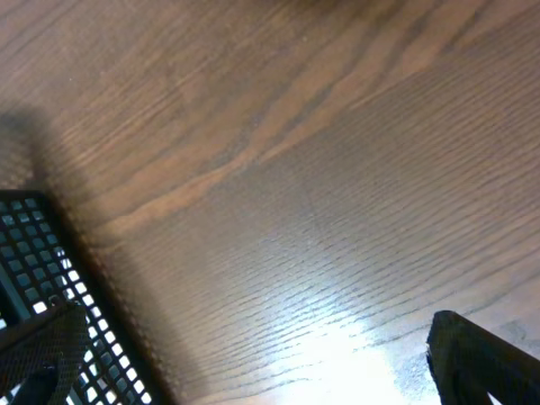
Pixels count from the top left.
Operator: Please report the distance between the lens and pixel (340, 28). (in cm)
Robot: 25.3 cm.
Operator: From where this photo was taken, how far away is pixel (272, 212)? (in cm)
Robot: 28.3 cm.
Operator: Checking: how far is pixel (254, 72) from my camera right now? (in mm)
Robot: 271 mm.
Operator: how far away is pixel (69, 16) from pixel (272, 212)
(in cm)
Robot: 24.0 cm.
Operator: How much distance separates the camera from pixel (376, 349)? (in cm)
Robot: 28.0 cm.
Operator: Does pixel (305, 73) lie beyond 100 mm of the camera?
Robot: Yes.
